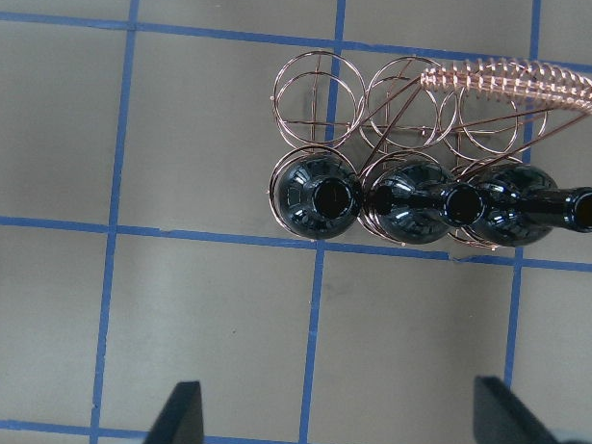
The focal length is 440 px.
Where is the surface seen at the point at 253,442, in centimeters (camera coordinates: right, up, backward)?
(-5.0, -26.0, -52.5)

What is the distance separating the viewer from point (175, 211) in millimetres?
523

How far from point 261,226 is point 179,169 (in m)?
0.117

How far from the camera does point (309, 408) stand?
52.5 centimetres

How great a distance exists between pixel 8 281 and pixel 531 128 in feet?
2.115

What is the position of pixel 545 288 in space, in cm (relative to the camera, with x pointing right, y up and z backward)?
(30.0, -8.0, -52.9)

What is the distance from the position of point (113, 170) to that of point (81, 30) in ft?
0.550

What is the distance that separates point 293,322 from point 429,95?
314mm

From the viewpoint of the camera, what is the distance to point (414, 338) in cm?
52.7

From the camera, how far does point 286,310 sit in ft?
1.722

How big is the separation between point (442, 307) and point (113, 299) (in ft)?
1.271

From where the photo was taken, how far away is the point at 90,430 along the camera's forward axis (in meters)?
0.523

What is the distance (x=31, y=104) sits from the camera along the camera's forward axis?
52.0 cm

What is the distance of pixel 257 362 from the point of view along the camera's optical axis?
0.525 meters

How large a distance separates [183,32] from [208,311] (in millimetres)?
328

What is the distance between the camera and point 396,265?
526 millimetres

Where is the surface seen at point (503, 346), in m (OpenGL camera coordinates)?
(0.249, -0.149, -0.528)

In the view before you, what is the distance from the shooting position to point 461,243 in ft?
1.723
